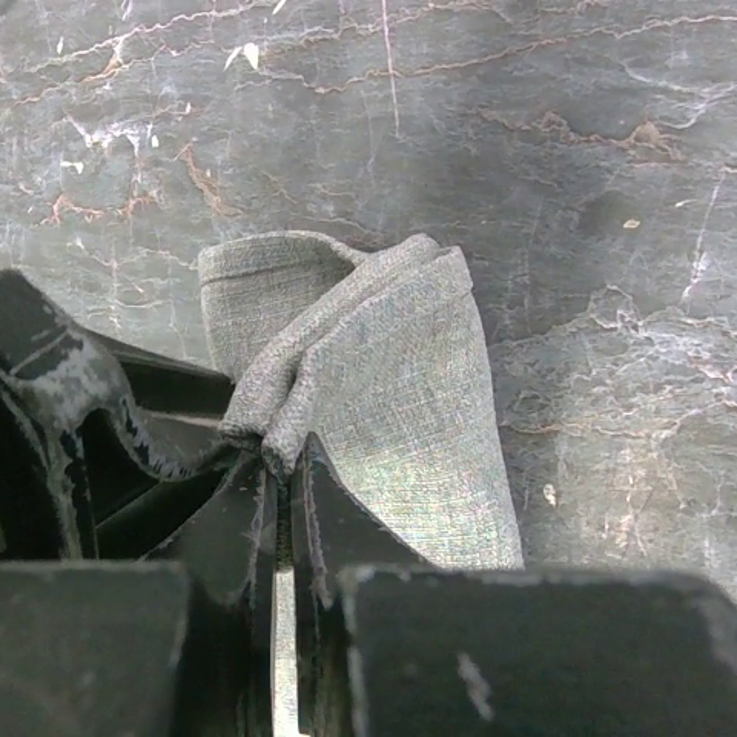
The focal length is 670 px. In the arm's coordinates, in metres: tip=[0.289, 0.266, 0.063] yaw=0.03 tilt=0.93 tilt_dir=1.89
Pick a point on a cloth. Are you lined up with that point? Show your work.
Cloth: pixel (344, 330)
Spot straight below the gripper: (287, 445)
Error right in the image ≈ 0.016 m
Error up in the image ≈ 0.026 m
Image right, in the arm's axes = (cos(yaw), sin(yaw)) = (cos(0.03), sin(0.03)) = (1.000, 0.030)
Image up, in the arm's axes = (-sin(yaw), cos(yaw)) = (-0.030, 1.000)
Move = error right × image right + error up × image up = 0.016 × (1.000, 0.030) + 0.026 × (-0.030, 1.000) = (0.015, 0.026) m
New position = tip + move = (0.289, 0.266) + (0.015, 0.026) = (0.304, 0.292) m
Distance to move = √(0.015² + 0.026²) = 0.030 m
Lined up (within 0.02 m)? 0.030 ≥ 0.02, so no
